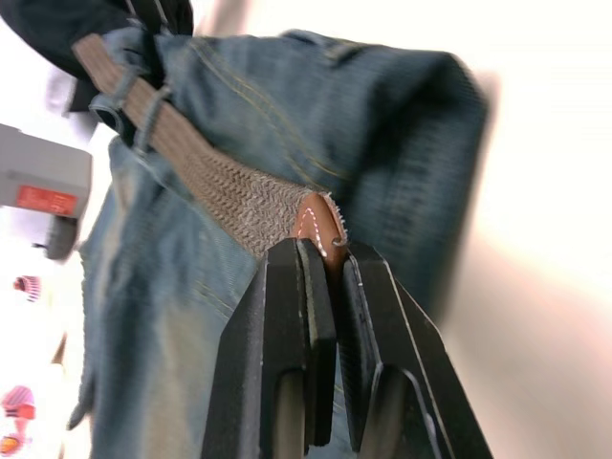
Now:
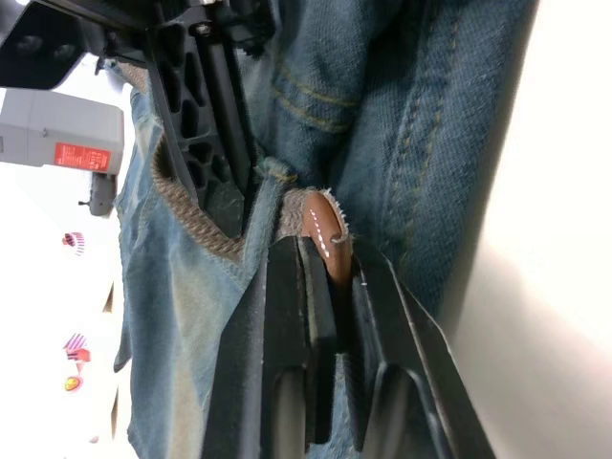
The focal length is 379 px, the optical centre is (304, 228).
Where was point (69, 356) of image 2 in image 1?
[8, 412]
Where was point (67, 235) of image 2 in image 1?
[19, 279]
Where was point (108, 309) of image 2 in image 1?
[58, 361]
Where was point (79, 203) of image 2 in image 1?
[35, 245]
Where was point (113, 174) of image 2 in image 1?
[75, 218]
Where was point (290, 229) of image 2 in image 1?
hidden
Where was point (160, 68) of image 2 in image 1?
moved
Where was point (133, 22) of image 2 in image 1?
moved
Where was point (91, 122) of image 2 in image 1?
[60, 166]
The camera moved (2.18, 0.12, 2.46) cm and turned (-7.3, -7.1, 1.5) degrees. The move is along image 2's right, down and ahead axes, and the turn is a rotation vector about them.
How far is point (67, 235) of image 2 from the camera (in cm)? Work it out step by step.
Match in image 1: (19, 279)
Lens distortion: small
Corrected for the turn = (19, 279) rotated by (7.3, 7.1, -1.5) degrees = (89, 234)
Parallax in x = 89 − 67 = 22 px
Pixels from centre = 89 − 304 = -215 px
Depth = (focal length × move right − pixels from centre × move ahead) ÷ parallax = (379 × 2.18 − (-215) × 2.46) ÷ 22 = (826.22 − (-528.9)) ÷ 22 = 1355.12 ÷ 22 = 61.6 cm
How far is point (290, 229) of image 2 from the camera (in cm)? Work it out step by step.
Match in image 1: hidden, so can't triangulate
Estimated depth ≈ 11.8 cm
